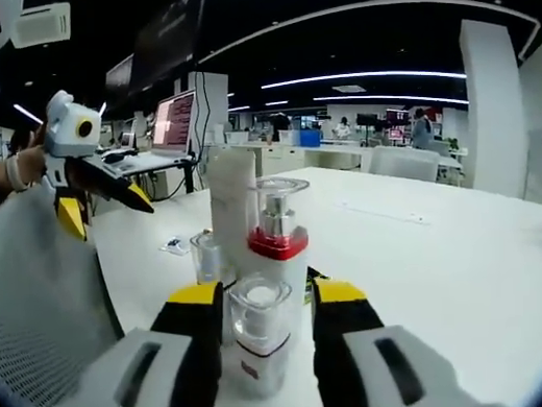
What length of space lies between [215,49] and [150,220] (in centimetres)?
404.1

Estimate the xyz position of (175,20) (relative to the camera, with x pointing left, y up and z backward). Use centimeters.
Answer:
(32.2, 60.5, -48.9)

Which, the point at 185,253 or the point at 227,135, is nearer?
the point at 185,253

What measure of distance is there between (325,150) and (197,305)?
8.986 feet

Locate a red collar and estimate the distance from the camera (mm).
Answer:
(275,237), 146 mm

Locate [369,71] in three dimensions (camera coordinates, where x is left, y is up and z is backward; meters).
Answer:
(-2.088, 2.699, -3.635)

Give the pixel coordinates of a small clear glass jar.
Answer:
(207, 257)

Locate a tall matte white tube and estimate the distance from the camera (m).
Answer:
(229,200), 0.172 m

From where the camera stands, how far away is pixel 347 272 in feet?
1.00

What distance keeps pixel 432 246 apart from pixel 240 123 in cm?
537.5

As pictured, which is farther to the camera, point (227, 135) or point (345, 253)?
point (227, 135)

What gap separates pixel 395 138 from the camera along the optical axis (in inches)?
153.91

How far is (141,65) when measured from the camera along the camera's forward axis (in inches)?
26.94

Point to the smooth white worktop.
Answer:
(458,268)

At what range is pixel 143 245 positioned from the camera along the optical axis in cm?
38.0

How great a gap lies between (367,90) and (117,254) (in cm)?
566.9

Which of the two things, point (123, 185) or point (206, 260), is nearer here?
point (206, 260)

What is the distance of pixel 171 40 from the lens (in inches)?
20.35

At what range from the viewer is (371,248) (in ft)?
1.20

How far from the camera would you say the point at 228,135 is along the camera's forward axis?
12.648 feet

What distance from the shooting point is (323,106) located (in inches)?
198.09
